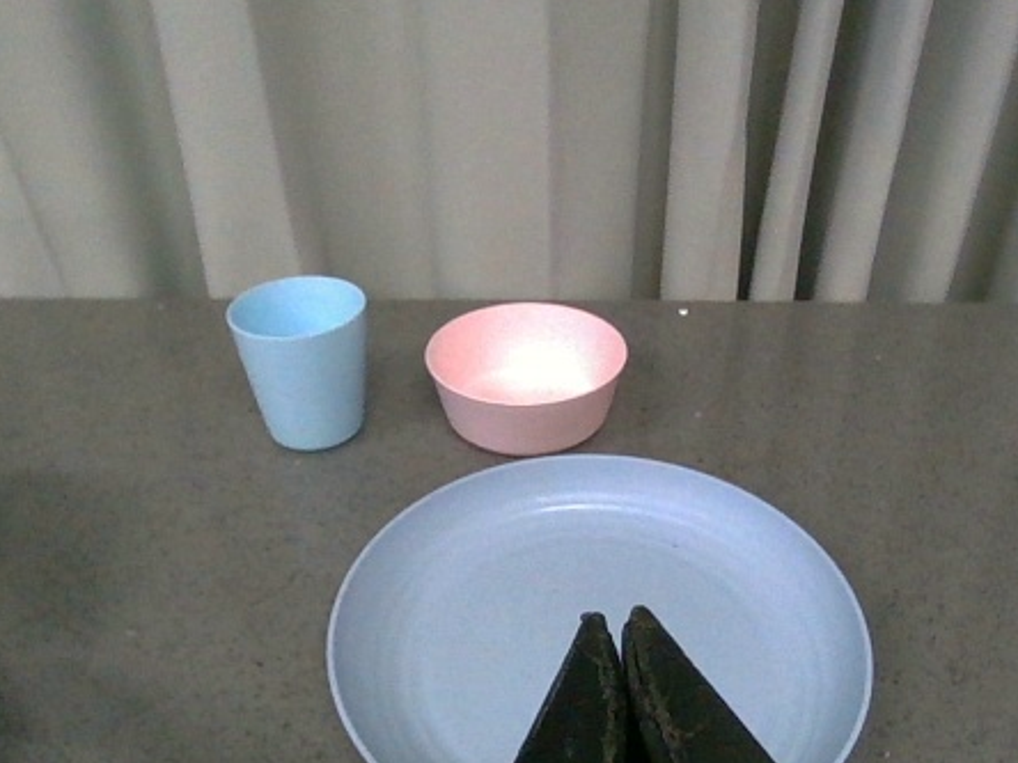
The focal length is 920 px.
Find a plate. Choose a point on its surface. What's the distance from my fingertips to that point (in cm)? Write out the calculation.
Where the fingertips would meet: at (613, 635), depth ≈ 10.0 cm
Plate: at (461, 601), depth ≈ 42.5 cm
Ahead = object depth − fingertip depth = 42.5 − 10.0 = 32.5 cm
Right of the fingertips ≈ -4.5 cm
Down from the fingertips ≈ 5.7 cm
Distance = √(ahead² + right² + down²) = √(32.5² + (-4.5)² + 5.7²) = 33.3 cm
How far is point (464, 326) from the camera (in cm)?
58.6
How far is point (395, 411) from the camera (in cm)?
58.4
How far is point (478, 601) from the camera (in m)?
0.43
